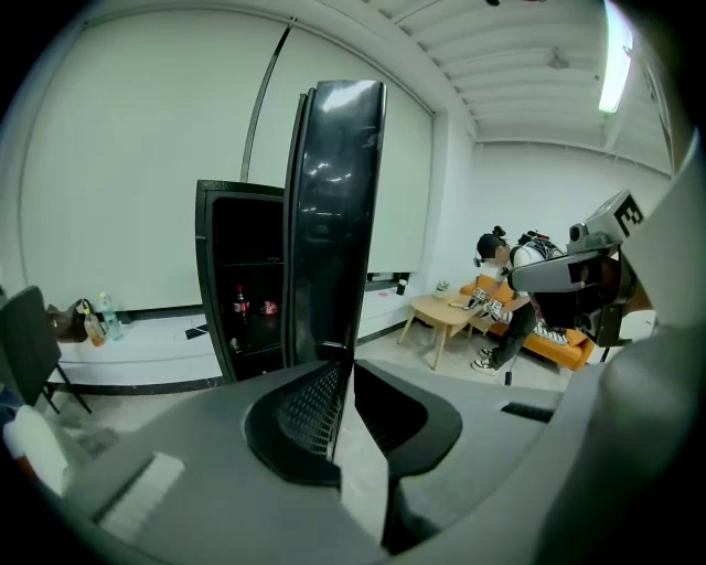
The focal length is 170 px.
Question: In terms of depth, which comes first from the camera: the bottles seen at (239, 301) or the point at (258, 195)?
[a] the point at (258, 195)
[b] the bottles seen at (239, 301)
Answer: a

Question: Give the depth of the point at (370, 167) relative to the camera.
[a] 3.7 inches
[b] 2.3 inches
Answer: a

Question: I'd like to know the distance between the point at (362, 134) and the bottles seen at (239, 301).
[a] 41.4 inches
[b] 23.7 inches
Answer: b

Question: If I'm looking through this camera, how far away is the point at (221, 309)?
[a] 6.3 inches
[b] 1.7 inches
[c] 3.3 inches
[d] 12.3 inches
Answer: d

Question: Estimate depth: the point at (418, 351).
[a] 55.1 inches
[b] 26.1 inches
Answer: a

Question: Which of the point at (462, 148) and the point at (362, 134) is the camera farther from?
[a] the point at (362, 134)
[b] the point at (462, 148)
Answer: b

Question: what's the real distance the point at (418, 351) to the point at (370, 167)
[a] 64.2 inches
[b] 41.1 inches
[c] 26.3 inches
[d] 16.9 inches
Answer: a

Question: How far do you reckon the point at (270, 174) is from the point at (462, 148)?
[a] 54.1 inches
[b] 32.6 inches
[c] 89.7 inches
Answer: c

